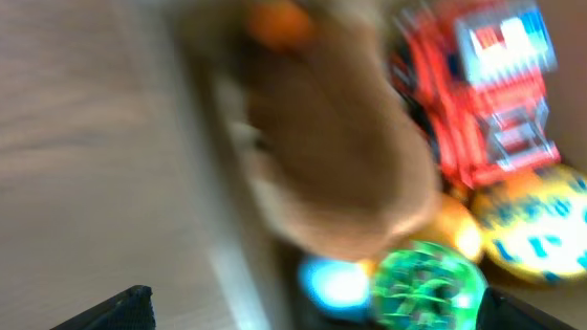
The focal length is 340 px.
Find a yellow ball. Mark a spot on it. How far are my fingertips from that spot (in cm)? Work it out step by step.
Where the fingertips would meet: pixel (307, 305), depth: about 9.5 cm
Yellow ball: pixel (544, 214), depth: about 17.3 cm
Forward = object depth - fingertip depth = 17.3 - 9.5 = 7.8 cm
Right of the fingertips: about 12.1 cm
Down from the fingertips: about -1.9 cm
Distance = sqrt(forward^2 + right^2 + down^2) = sqrt(7.8^2 + 12.1^2 + (-1.9)^2) = 14.5 cm
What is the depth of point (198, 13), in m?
0.22
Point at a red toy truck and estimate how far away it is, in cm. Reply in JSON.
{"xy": [474, 57], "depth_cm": 16.7}
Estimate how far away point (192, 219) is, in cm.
23.3
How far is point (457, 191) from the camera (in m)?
0.19
